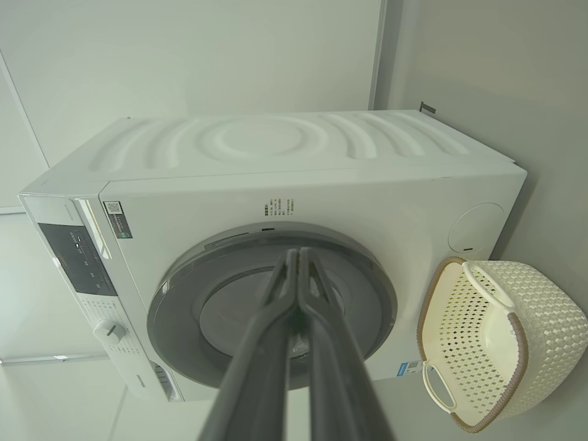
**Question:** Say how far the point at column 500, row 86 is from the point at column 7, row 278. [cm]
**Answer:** approx 172.5 cm

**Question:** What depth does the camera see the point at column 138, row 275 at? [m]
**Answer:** It's 0.485 m away.

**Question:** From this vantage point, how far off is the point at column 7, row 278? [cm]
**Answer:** Looks like 118.0 cm.

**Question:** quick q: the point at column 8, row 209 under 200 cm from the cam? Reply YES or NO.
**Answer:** YES

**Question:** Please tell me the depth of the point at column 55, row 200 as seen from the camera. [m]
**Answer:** That's 0.403 m.

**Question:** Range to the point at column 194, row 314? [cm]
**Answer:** Close to 53.8 cm.

